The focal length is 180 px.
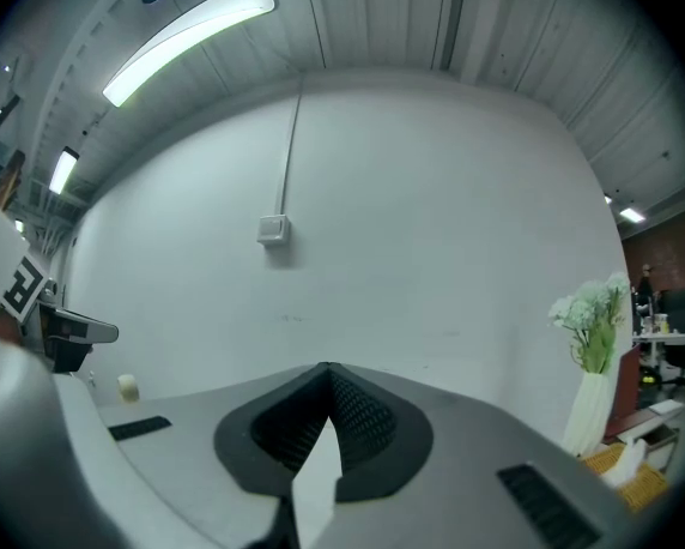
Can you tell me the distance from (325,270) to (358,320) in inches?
6.92

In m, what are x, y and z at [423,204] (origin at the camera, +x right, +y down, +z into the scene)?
(0.271, -0.233, 0.562)

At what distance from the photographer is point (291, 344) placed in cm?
49.0

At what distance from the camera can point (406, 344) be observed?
0.47 meters

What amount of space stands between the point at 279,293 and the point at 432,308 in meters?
0.46

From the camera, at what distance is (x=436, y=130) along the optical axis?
0.64m

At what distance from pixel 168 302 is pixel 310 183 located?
74.0 cm

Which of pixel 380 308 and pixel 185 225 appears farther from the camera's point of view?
pixel 185 225

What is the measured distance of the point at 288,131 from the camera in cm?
69.0

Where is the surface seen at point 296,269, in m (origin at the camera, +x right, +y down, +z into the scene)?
(-0.141, -0.017, 0.540)

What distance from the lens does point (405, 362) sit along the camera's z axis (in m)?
0.46

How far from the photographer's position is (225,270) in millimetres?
557

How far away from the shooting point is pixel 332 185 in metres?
0.60

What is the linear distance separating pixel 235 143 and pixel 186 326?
88.9cm

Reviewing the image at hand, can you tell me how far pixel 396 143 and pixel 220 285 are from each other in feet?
2.82

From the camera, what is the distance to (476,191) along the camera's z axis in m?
0.57

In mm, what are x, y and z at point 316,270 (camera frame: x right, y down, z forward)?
(-77, -13, 535)

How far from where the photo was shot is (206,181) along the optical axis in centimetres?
66.7

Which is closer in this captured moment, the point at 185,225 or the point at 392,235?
the point at 392,235

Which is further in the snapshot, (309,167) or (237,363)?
(309,167)

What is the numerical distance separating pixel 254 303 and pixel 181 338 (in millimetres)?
355
